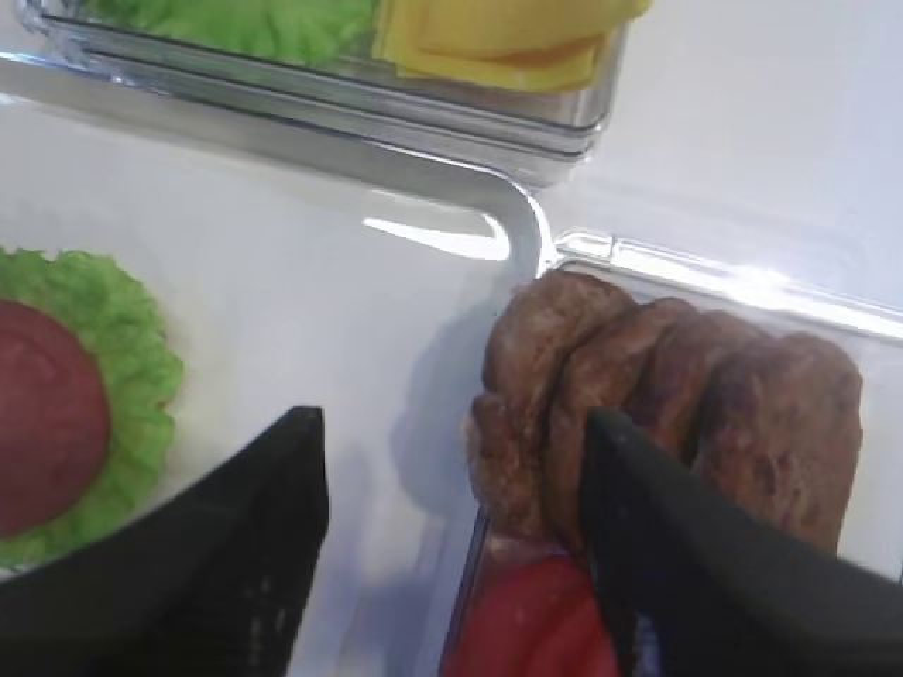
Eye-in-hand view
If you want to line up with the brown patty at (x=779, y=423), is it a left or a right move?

right

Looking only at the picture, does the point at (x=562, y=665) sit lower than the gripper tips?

yes

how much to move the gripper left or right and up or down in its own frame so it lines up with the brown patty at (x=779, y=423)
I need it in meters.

0.096 meters to the right and 0.035 meters down

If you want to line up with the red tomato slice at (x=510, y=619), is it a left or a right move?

right

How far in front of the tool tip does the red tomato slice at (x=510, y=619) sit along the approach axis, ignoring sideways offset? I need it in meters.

approx. 0.058 meters

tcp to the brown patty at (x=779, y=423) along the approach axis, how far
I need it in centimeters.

approx. 7.2 centimeters

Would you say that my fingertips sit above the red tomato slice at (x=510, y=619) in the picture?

yes

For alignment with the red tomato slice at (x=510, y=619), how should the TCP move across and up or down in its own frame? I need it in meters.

0.017 meters to the right and 0.095 meters down

